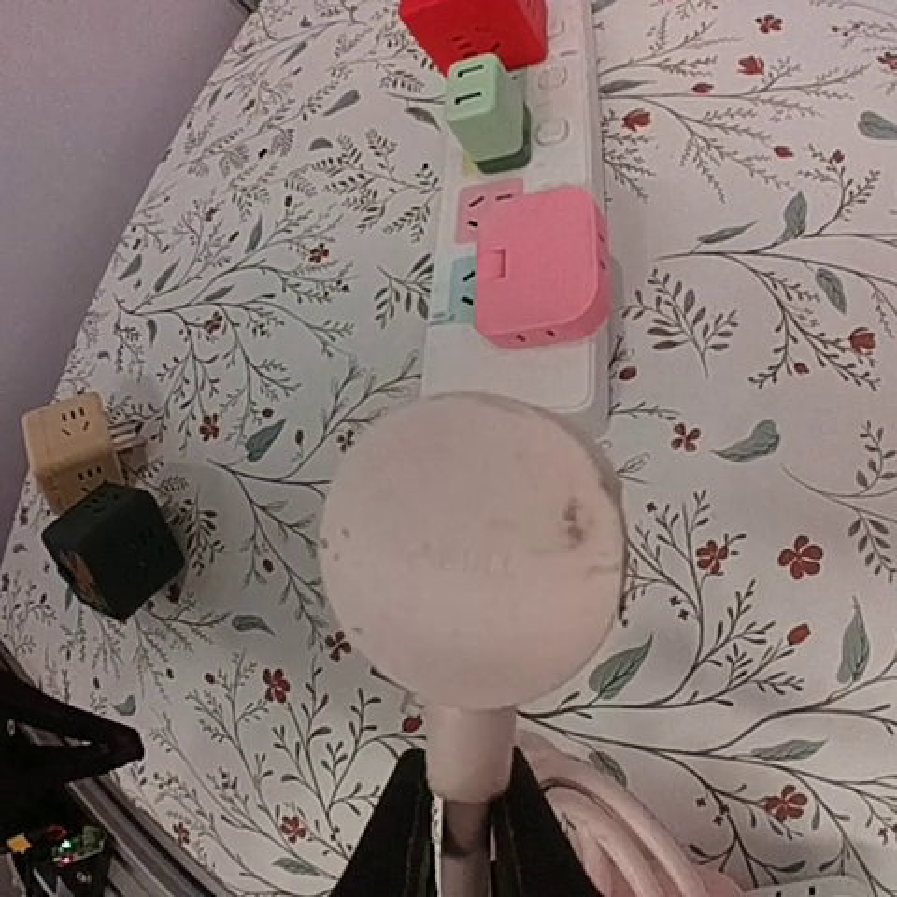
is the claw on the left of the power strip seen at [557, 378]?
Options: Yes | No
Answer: Yes
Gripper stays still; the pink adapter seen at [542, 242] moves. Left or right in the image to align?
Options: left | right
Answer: left
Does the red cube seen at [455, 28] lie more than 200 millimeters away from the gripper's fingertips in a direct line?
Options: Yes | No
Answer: Yes
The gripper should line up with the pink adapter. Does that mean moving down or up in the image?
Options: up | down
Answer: up
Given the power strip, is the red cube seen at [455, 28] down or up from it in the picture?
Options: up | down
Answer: up
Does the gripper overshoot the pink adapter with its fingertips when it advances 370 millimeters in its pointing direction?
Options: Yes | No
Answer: Yes
